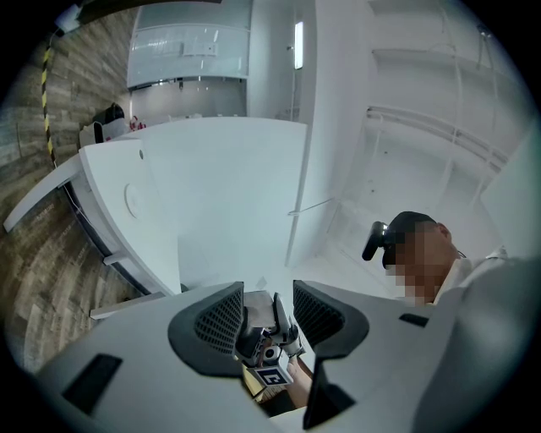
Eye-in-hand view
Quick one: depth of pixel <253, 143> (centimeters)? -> 101.8 cm.
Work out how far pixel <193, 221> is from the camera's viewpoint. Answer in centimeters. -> 107.7 cm.
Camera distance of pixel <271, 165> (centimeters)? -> 122.6 cm.
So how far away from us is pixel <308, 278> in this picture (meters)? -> 2.468 m.
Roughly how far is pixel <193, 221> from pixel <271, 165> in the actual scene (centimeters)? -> 93.5 cm.
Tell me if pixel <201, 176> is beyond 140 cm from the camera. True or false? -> False.
